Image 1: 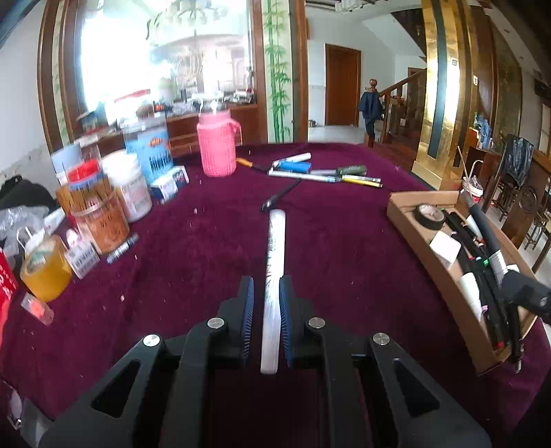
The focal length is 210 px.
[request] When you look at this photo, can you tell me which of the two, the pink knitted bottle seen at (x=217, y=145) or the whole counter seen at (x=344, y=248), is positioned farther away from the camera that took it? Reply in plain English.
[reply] That would be the pink knitted bottle.
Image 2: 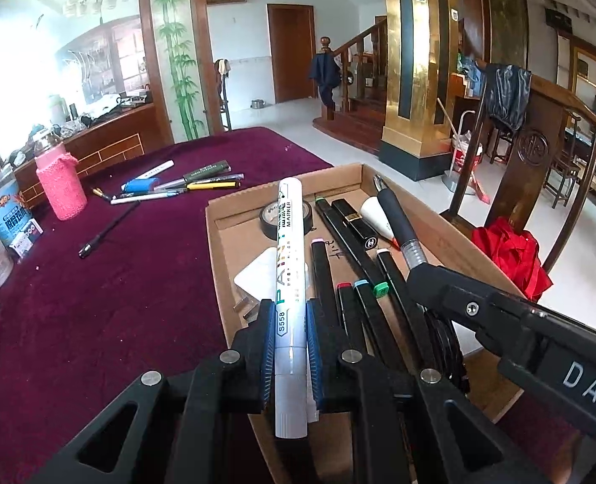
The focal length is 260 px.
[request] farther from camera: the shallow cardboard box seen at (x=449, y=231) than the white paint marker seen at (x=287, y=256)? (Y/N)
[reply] Y
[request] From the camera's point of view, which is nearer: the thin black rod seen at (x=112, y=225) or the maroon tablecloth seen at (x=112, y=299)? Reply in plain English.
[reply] That would be the maroon tablecloth.
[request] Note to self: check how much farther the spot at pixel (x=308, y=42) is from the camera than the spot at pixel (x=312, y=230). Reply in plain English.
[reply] Estimated 369.3cm.
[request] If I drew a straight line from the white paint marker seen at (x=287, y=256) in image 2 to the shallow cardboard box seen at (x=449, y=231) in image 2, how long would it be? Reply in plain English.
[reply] roughly 17.1cm
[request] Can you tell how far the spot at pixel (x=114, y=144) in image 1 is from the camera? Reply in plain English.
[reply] That's 93.1cm.
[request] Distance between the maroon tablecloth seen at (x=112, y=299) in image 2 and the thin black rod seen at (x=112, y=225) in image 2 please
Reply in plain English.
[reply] 15.8cm or so.
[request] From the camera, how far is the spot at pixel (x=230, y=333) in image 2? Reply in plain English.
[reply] Roughly 16.4cm from the viewpoint.
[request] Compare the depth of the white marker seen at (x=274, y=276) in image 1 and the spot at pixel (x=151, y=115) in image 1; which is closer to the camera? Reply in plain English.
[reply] The closer one is the white marker seen at (x=274, y=276) in image 1.
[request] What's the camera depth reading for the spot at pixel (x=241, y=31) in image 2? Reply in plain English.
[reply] It's 332.5cm away.
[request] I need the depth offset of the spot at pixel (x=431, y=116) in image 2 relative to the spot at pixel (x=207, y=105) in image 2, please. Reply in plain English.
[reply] The gap is 56.3cm.
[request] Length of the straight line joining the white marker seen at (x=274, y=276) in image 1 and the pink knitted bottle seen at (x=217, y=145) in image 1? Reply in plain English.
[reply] My estimate is 36.8cm.
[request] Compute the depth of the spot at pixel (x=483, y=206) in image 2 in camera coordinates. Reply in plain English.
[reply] I'd estimate 164.0cm.
